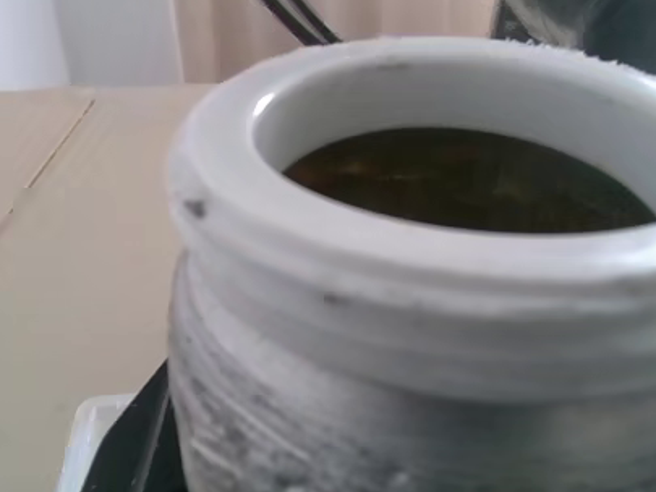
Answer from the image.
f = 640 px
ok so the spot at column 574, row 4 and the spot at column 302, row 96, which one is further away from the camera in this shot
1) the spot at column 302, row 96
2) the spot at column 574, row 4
2
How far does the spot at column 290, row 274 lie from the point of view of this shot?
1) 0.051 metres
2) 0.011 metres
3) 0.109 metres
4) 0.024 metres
1
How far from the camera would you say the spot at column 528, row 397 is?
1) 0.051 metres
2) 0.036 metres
1
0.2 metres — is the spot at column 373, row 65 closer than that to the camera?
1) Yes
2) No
1
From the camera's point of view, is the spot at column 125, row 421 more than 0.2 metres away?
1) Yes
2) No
2
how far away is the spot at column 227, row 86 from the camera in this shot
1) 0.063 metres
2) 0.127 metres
1
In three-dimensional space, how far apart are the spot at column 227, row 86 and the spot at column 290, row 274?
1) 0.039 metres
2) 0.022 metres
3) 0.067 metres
2
